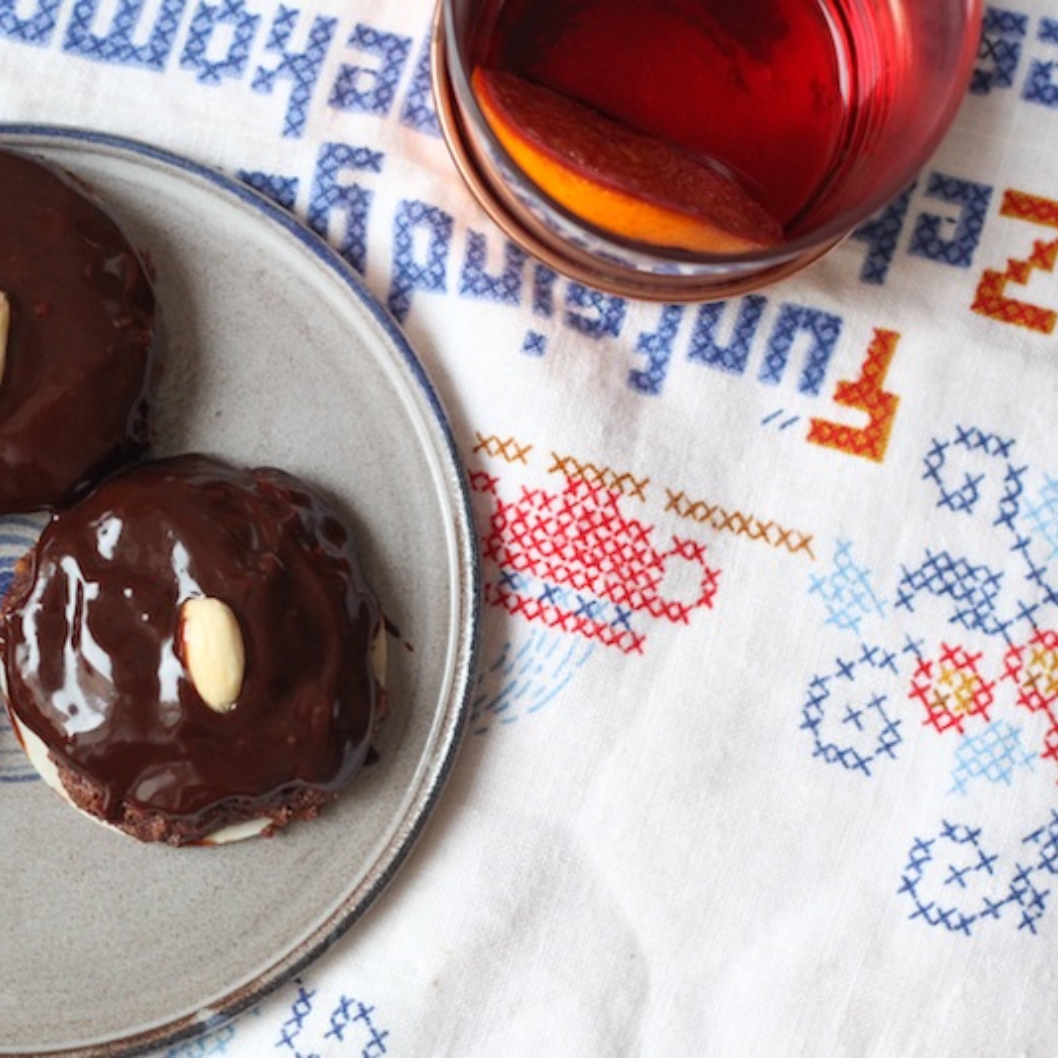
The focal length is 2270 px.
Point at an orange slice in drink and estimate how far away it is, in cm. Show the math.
Location: (622, 173)
Edges: (471, 78), (773, 245)
Apparent size = √((773 − 471)² + (245 − 78)²) = 345 px
True size ≈ 5.8 cm
Depth = focal length × true size ÷ apparent size = 2270 × 5.8 ÷ 345 = 38.2 cm
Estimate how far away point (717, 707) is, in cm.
42.0
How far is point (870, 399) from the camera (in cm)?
42.0
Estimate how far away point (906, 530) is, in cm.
42.1
